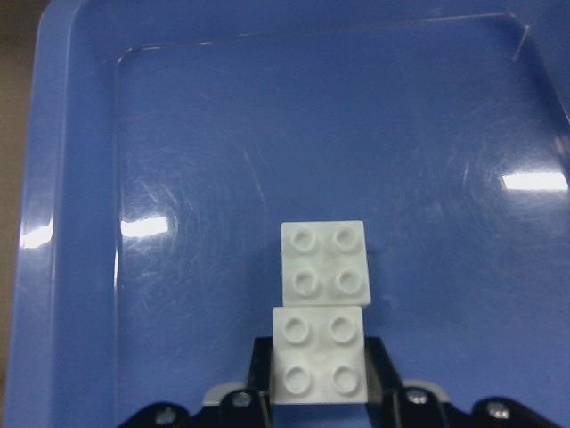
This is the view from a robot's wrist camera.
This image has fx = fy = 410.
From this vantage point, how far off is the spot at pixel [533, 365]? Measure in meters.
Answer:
Approximately 0.162m.
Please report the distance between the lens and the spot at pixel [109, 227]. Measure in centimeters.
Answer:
The depth is 17.8cm.
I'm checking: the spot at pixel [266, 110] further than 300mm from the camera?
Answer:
No
